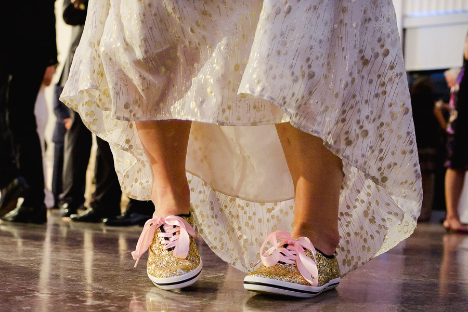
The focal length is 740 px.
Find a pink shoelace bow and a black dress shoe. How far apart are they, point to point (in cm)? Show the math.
Pink shoelace bow: pixel (169, 230), depth: about 177.1 cm
Black dress shoe: pixel (127, 220), depth: about 300.8 cm
Difference across the image: about 29.0 cm
Depth difference = 300.8 - 177.1 = 123.7 cm
Distance = sqrt(difference across the image^2 + depth difference^2) = sqrt(29.0^2 + 123.7^2) = 127.1 cm
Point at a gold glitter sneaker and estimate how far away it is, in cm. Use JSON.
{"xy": [293, 268], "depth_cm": 168.7}
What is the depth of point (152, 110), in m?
1.803
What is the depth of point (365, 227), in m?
1.907
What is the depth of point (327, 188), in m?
1.741
